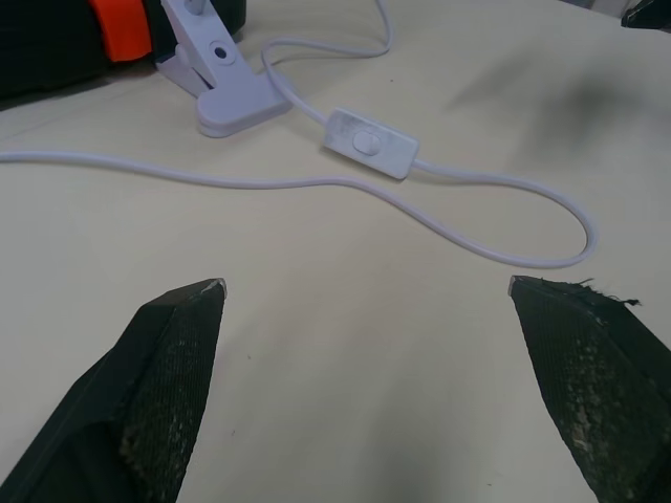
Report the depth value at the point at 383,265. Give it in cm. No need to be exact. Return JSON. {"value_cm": 21}
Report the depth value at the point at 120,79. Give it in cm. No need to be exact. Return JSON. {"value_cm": 29}
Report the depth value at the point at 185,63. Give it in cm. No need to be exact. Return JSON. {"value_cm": 28}
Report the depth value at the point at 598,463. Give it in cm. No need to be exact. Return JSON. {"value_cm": 7}
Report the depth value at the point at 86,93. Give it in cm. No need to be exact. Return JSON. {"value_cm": 27}
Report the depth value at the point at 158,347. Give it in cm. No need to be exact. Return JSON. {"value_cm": 7}
